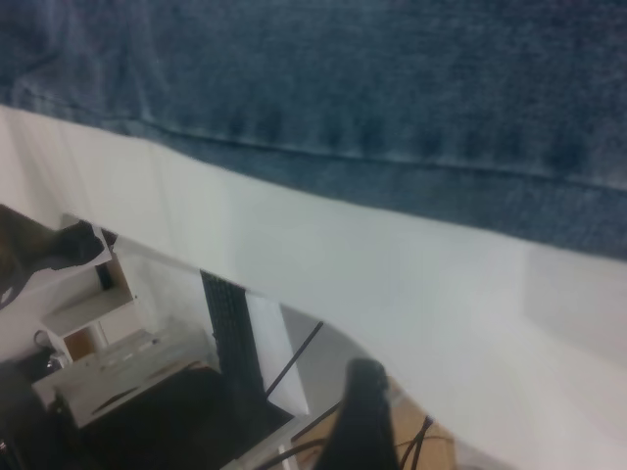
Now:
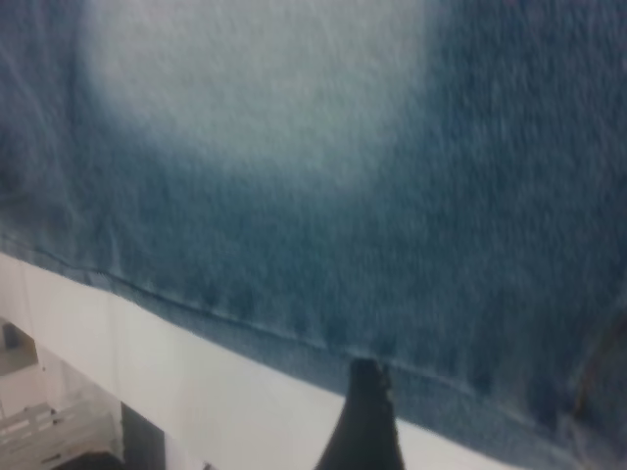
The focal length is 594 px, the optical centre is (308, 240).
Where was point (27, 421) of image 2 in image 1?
[128, 346]
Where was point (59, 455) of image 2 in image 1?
[161, 372]
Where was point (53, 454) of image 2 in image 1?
[155, 371]
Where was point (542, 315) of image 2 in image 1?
out of view
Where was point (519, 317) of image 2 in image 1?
out of view
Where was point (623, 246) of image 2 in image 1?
out of view
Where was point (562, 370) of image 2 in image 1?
out of view
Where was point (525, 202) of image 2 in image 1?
out of view
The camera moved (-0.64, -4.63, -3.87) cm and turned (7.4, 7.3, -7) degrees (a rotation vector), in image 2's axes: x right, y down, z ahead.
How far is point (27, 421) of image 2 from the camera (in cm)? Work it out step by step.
In image 1: (128, 346)
Lens distortion: small
Without the rotation = (128, 346) rotated by (-7.4, -7.3, 7) degrees = (17, 405)
Parallax in y = 405 - 421 = -16 px
Pixels from centre = 405 - 240 = 165 px
Depth = (focal length × move down - pixels from centre × move ahead) / parallax = (594 × (-4.63) - 165 × (-3.87)) / (-16) = (-2750.22 - (-638.55)) / (-16) = -2111.67 / (-16) = 132.0 cm
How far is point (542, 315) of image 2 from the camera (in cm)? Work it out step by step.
In image 1: out of view, so can't triangulate
Depth by eye ≈ 14.4 cm
